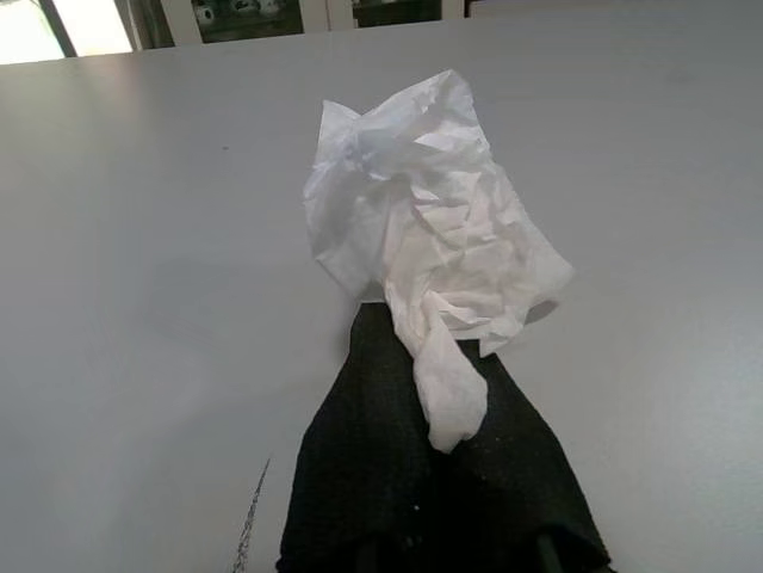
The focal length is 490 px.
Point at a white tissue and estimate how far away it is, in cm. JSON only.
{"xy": [417, 215], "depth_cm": 9.5}
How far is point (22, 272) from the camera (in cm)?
17.1
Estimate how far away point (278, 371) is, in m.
0.120
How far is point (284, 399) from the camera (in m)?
0.113
